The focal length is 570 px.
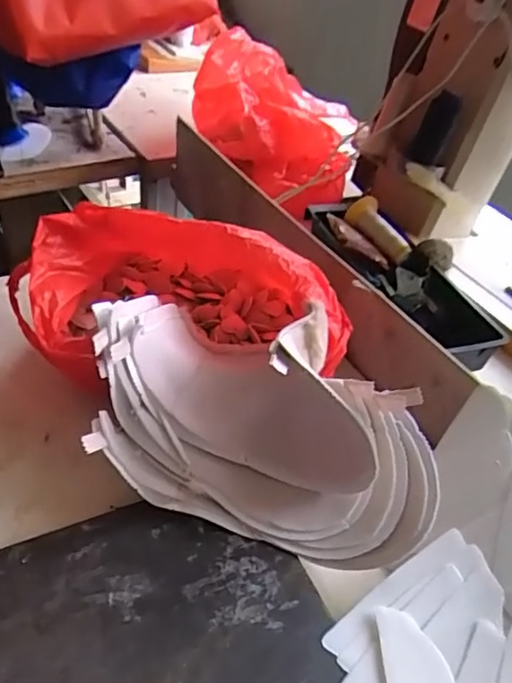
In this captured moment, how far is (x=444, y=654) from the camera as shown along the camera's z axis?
429 mm

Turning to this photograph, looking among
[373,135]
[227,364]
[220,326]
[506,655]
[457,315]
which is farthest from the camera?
[373,135]

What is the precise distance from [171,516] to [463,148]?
26.28 inches

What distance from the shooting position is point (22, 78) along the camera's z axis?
39.74 inches

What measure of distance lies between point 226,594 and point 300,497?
10.8 centimetres

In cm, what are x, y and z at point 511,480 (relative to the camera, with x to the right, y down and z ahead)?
(23.3, 12.7, 50.9)

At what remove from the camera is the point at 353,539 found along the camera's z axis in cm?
48.4

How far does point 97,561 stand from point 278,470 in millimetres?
177

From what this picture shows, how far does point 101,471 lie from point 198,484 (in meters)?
0.110

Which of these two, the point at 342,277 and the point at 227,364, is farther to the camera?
the point at 342,277

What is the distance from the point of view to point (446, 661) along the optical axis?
426 mm

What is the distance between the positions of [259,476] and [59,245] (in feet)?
1.080

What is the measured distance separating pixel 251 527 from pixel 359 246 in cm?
46.7

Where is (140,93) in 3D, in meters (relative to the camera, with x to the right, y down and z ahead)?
(-0.262, -0.557, 1.355)

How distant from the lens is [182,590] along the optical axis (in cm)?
45.7

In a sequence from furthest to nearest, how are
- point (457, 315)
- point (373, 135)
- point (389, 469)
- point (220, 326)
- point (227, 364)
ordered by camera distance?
point (373, 135)
point (457, 315)
point (220, 326)
point (227, 364)
point (389, 469)

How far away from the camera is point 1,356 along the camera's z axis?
0.676 metres

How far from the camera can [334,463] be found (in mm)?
485

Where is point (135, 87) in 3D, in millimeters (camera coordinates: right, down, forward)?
(-273, -572, 1358)

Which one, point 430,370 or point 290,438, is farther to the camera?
point 430,370

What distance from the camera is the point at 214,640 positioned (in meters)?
0.433

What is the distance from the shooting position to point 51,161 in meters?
1.055

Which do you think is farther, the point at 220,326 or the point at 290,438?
the point at 220,326
